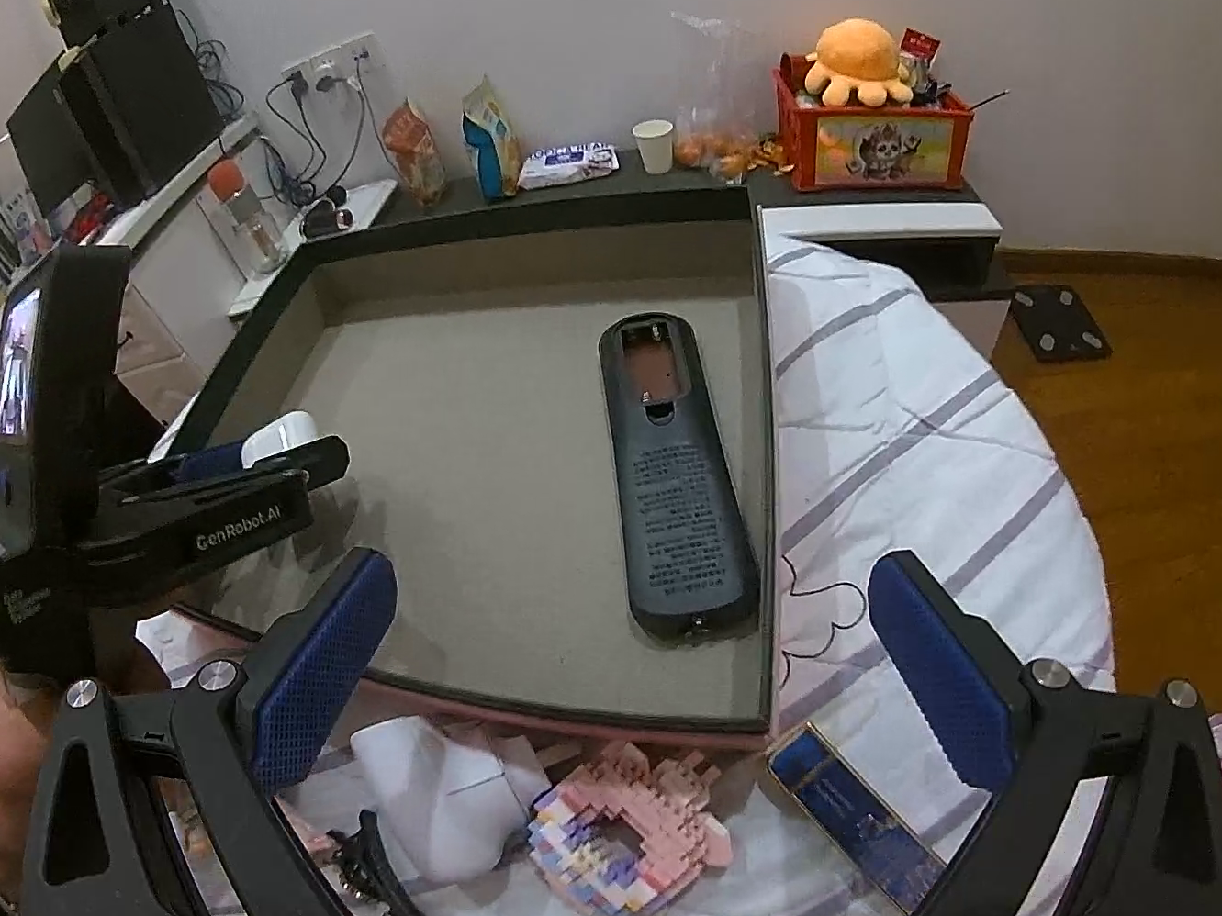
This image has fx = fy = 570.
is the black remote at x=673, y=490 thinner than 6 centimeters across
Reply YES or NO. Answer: YES
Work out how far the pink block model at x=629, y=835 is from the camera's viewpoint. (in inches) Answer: It's about 5.3 inches away.
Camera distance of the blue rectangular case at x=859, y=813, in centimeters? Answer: That's 12.4 centimeters.
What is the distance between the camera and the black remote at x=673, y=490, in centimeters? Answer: About 20.9 centimeters.
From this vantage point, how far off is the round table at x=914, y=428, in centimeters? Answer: Looks like 22.0 centimeters.
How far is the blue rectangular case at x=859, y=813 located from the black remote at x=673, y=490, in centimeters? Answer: 13.4 centimeters or so.
